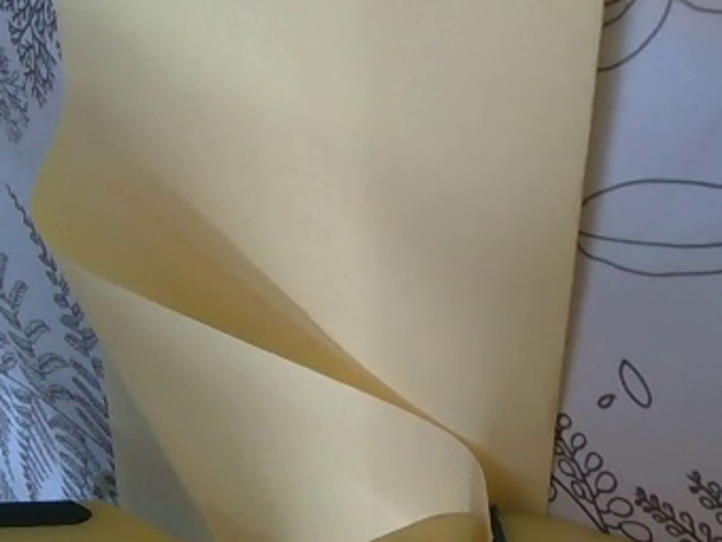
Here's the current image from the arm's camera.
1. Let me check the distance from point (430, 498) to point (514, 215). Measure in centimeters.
3.9 cm.
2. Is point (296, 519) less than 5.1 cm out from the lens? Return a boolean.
False
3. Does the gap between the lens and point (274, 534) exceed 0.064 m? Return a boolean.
True
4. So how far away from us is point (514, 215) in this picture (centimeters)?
7.6 cm.
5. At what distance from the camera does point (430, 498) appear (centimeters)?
9.8 cm.
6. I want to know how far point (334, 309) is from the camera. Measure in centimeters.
10.0 cm.
